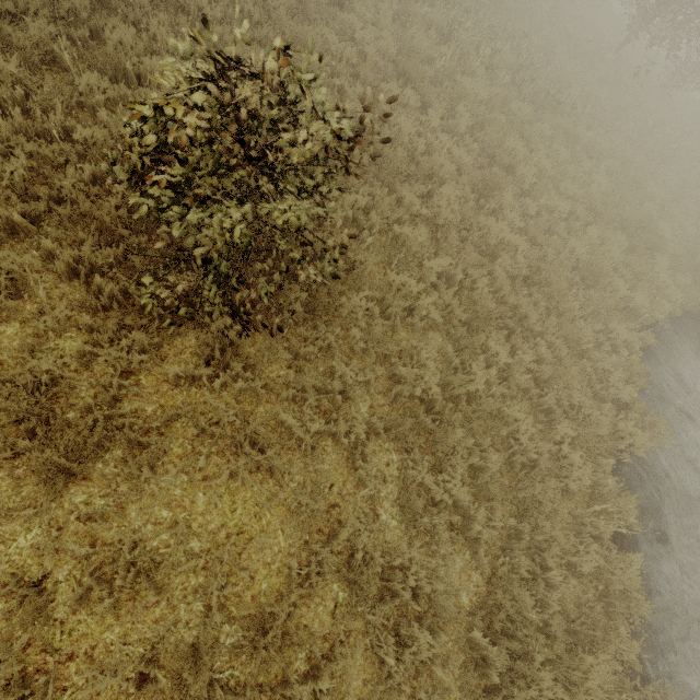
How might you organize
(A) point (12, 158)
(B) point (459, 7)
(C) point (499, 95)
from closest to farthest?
(A) point (12, 158) < (C) point (499, 95) < (B) point (459, 7)

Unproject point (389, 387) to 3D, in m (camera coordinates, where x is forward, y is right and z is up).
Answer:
(5.04, 0.57, -0.54)

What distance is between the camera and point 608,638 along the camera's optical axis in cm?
407

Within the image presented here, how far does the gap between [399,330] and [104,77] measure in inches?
229

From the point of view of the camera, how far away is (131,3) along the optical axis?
239 inches

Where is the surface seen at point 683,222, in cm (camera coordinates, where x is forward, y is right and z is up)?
(1242, 1182, 452)

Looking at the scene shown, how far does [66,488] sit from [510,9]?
21.1m

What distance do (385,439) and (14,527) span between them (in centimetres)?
359

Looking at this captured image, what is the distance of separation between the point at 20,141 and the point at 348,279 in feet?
14.3

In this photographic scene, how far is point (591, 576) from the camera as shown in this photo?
15.3 ft

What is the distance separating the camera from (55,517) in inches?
122

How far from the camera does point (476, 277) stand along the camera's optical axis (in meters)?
6.40

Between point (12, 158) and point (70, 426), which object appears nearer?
point (70, 426)

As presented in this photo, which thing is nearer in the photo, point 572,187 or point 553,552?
point 553,552

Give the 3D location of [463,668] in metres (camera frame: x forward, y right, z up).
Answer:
(3.87, 1.25, -3.52)

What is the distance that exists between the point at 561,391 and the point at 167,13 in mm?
9566

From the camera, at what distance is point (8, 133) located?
413 centimetres

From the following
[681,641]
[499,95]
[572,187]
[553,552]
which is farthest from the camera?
[499,95]

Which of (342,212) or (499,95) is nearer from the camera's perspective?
(342,212)

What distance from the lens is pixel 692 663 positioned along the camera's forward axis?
5.20m

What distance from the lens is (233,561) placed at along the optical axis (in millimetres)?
3352

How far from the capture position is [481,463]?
491 centimetres

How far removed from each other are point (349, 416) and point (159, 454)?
7.25ft
